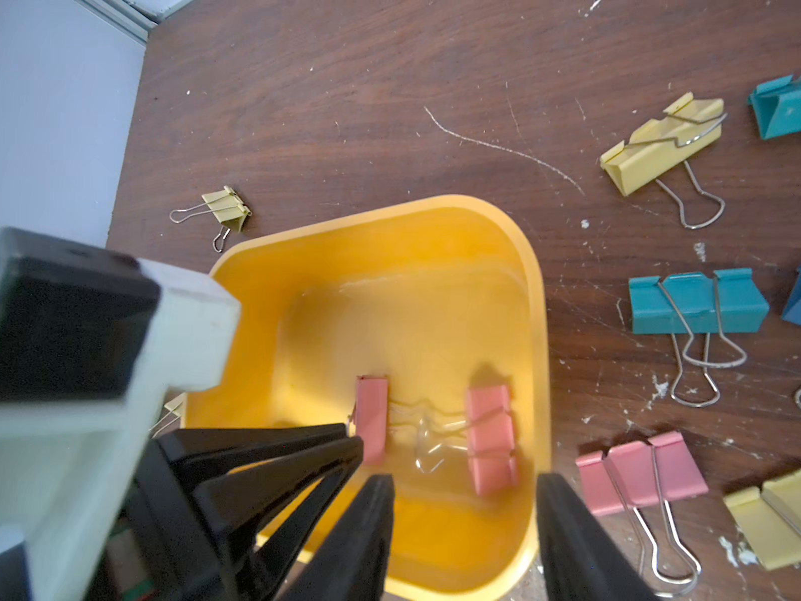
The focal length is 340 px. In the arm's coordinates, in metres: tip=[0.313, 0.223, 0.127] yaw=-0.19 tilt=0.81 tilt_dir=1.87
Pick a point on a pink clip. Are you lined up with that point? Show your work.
Pink clip: pixel (372, 386)
Where the gripper would land if lowered straight down: (531, 443)
Offset right in the image ≈ -0.103 m
Offset up in the image ≈ 0.028 m
Image right, in the arm's axes = (cos(yaw), sin(yaw)) = (cos(-0.19), sin(-0.19)) = (0.982, -0.189)
Image up, in the arm's axes = (-sin(yaw), cos(yaw)) = (0.189, 0.982)
Move = offset right · image right + offset up · image up = -0.103 · (0.982, -0.189) + 0.028 · (0.189, 0.982) = (-0.096, 0.047) m
New position = tip + move = (0.313, 0.223) + (-0.096, 0.047) = (0.217, 0.270) m
Length of the move = √((-0.096)² + 0.047²) = 0.107 m
Lined up (within 0.02 m)? 0.107 ≥ 0.02, so no
